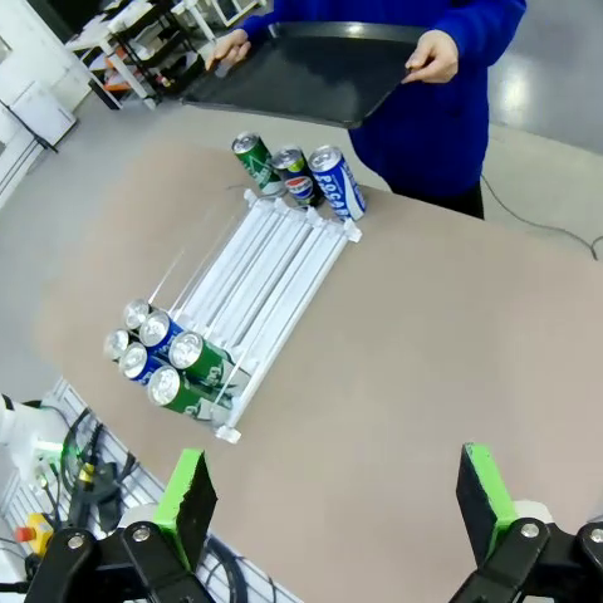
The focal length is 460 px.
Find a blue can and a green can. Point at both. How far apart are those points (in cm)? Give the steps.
Blue can: at (328, 166), depth ~ 62.9 cm
Green can: at (206, 363), depth ~ 56.5 cm
Offset in the image plane ~ 31.3 cm
Depth offset = 62.9 - 56.5 = 6.4 cm
Total distance = sqrt(offset in the image plane**2 + depth offset**2) = sqrt(31.3**2 + 6.4**2) = 31.9 cm
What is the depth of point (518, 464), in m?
0.508
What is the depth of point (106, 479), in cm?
84.1
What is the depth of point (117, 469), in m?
0.861
